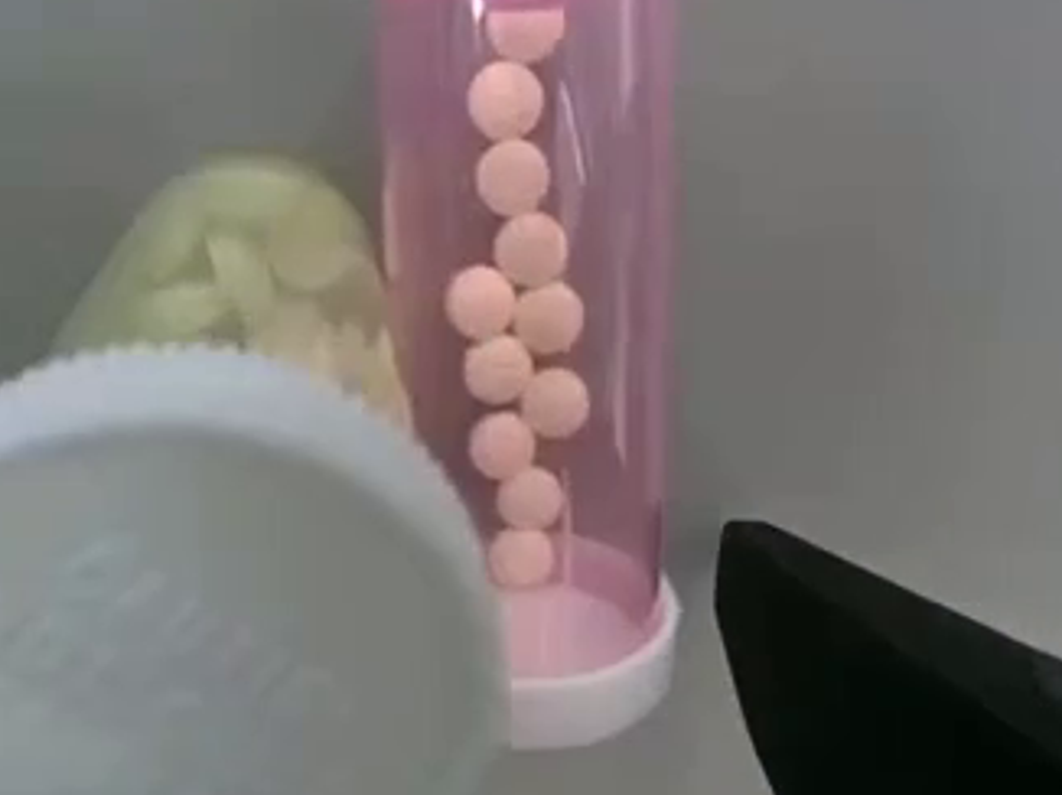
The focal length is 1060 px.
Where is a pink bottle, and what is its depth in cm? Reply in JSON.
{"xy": [526, 34], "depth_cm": 8.8}
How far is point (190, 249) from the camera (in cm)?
9.4
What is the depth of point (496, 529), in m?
0.099
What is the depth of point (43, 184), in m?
0.095
